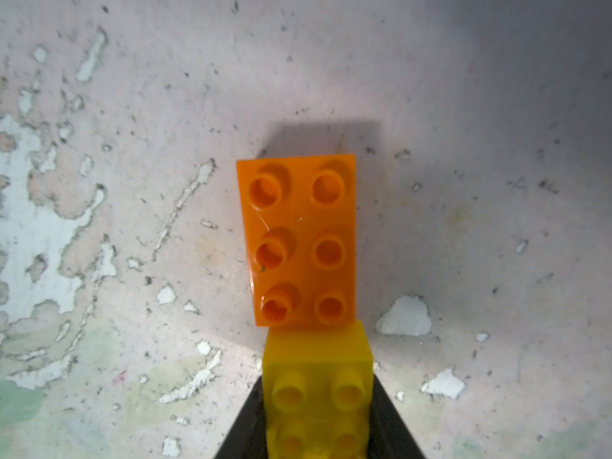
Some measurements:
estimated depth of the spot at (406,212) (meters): 0.091
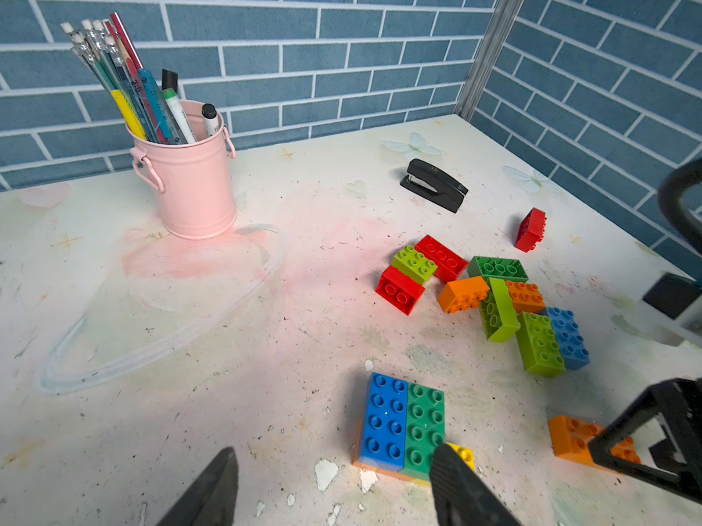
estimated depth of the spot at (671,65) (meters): 0.494
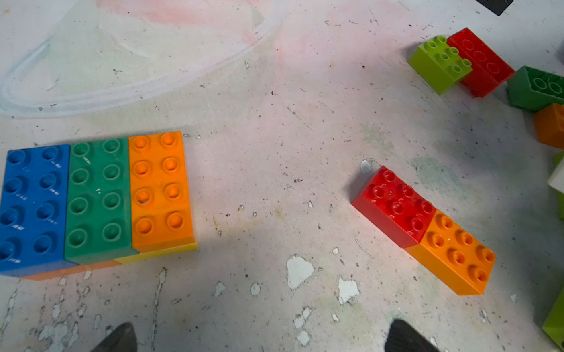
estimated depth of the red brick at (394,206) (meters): 0.197
